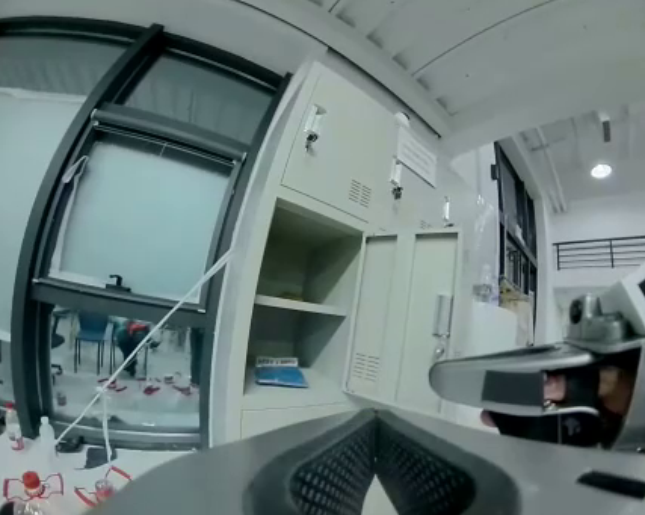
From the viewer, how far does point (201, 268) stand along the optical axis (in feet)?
3.603

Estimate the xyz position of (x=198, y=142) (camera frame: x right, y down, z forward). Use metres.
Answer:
(-0.642, -0.591, 1.113)

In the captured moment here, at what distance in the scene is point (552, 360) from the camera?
7.2 centimetres

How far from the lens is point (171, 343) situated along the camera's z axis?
4.002 feet

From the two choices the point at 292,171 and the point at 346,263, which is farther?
the point at 346,263

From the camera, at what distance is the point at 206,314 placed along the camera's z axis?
1.025 m

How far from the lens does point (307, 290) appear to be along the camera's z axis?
901mm

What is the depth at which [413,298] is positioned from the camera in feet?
1.589

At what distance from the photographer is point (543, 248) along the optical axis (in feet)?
12.347

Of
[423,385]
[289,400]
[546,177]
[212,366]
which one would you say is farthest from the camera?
[546,177]

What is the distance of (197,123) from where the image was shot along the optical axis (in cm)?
125.9

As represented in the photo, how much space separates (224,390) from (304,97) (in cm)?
74.2

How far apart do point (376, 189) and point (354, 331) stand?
412 millimetres

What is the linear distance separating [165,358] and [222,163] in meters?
1.164

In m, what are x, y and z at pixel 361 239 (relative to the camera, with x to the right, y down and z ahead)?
(0.111, -0.054, 0.652)

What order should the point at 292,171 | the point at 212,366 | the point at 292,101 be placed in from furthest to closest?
the point at 212,366 > the point at 292,101 > the point at 292,171

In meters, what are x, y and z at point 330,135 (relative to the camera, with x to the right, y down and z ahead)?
(0.011, -0.334, 0.606)

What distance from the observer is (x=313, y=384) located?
21.81 inches

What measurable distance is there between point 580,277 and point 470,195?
5.383 m

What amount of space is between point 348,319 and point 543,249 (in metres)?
5.830

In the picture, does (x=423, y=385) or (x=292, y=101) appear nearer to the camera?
(x=423, y=385)

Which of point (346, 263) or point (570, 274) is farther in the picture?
point (570, 274)

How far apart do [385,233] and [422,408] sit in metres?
0.432
